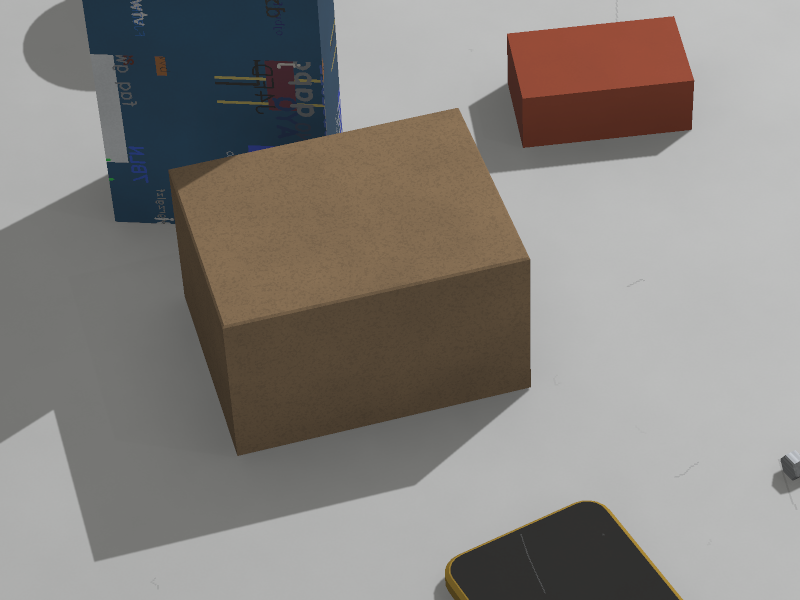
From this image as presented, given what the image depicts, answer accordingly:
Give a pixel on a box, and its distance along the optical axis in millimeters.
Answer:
(352, 279), 980 millimeters

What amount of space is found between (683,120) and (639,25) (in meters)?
0.047

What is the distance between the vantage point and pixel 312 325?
3.204 feet

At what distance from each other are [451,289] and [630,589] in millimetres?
129

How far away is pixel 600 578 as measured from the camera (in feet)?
3.128

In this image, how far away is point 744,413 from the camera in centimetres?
102.0

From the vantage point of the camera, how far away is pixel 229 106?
1059 mm

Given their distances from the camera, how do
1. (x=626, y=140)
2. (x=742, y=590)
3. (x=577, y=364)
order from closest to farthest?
(x=742, y=590) < (x=577, y=364) < (x=626, y=140)

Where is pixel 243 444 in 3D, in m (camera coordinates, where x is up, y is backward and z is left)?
(-0.055, -1.009, 0.059)

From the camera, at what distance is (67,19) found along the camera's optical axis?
1210mm

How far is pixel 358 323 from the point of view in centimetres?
98.3

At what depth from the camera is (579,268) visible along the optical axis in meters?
1.081

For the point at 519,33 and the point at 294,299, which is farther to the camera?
the point at 519,33

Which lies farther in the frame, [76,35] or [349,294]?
[76,35]

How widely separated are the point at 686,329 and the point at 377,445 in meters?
0.135

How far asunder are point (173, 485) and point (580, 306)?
18.2cm

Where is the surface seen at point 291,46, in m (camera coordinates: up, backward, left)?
(0.098, -1.035, 0.042)

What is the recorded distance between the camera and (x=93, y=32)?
40.93 inches
